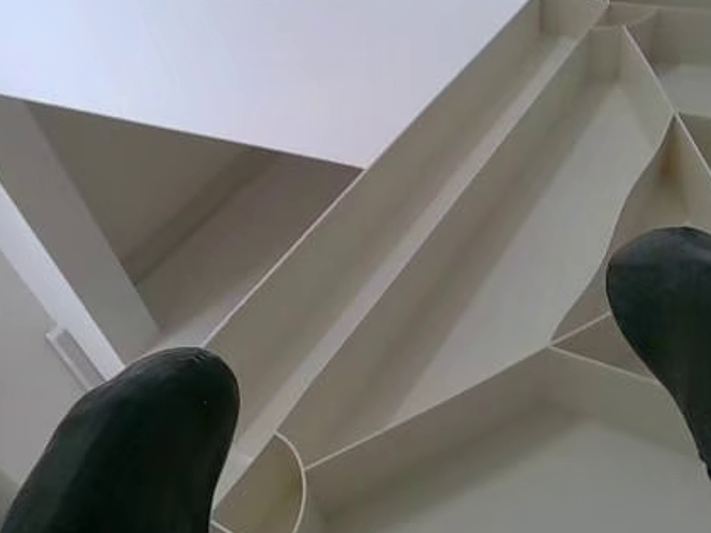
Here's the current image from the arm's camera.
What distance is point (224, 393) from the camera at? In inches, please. 3.7
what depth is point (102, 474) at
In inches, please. 2.7
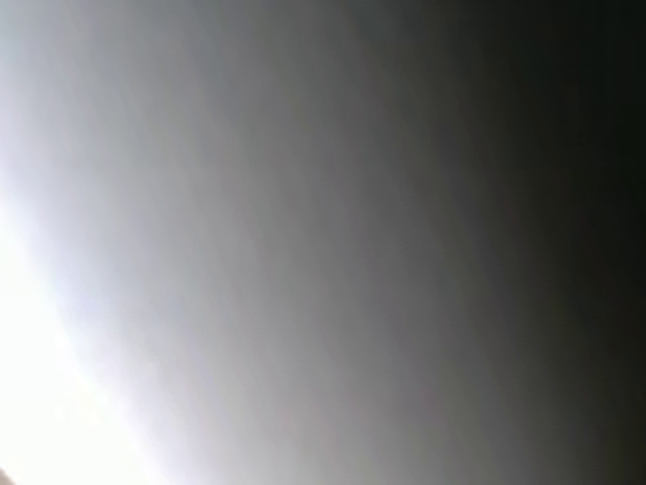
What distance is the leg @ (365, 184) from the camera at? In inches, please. 2.1
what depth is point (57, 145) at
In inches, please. 2.1
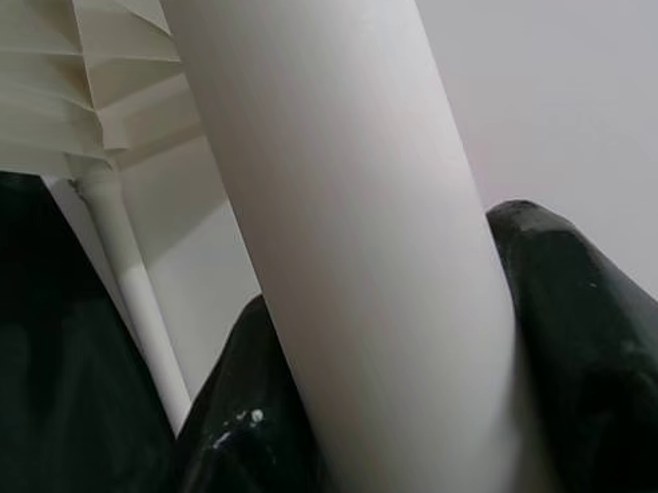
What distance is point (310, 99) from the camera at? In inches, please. 2.4
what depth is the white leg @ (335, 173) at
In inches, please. 2.4
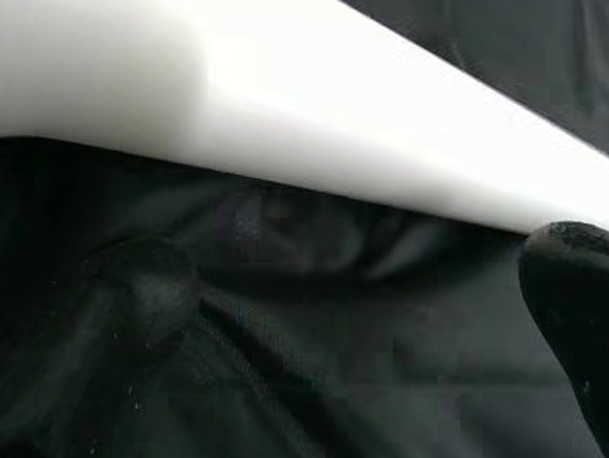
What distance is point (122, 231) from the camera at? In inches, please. 4.4
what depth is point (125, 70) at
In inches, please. 3.4
